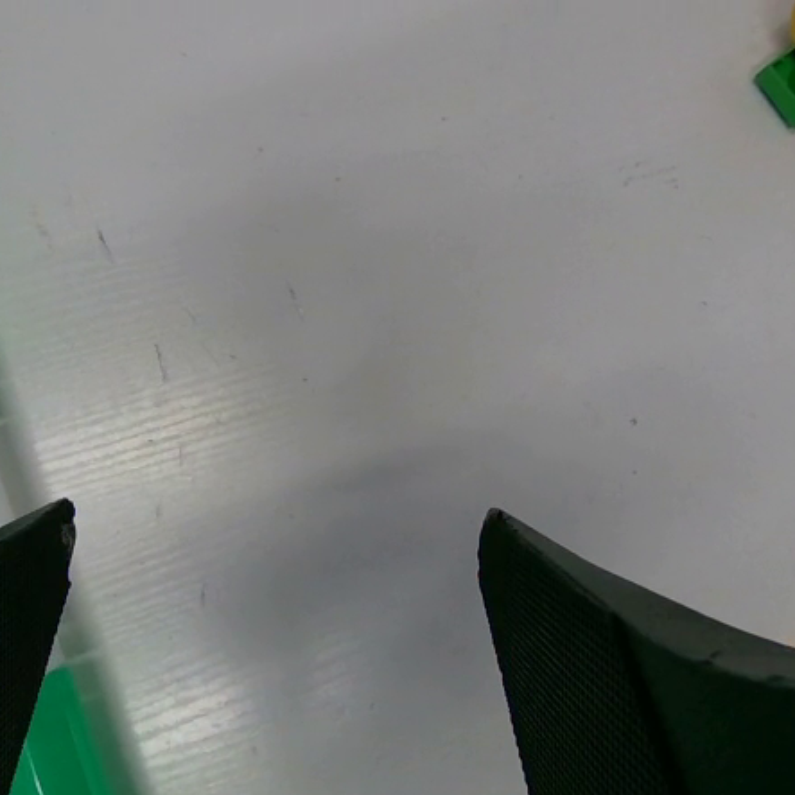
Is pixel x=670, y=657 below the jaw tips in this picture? yes
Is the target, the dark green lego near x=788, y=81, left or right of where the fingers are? right
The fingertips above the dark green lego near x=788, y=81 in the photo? no
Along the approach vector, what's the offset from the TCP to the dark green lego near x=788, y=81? ~9.8 inches
